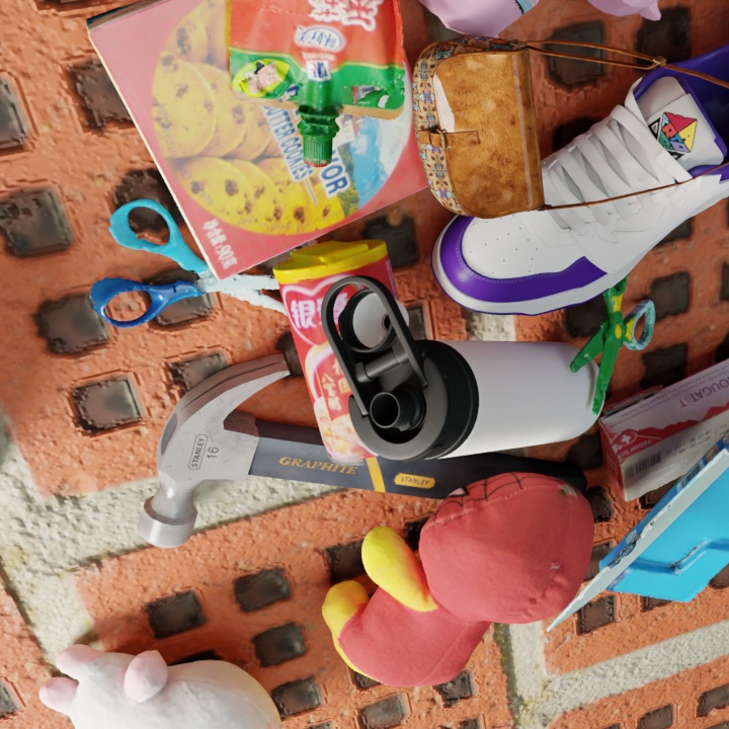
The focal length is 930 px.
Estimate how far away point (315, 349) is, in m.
0.523
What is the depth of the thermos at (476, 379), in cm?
55.7
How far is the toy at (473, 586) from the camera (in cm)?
64.8
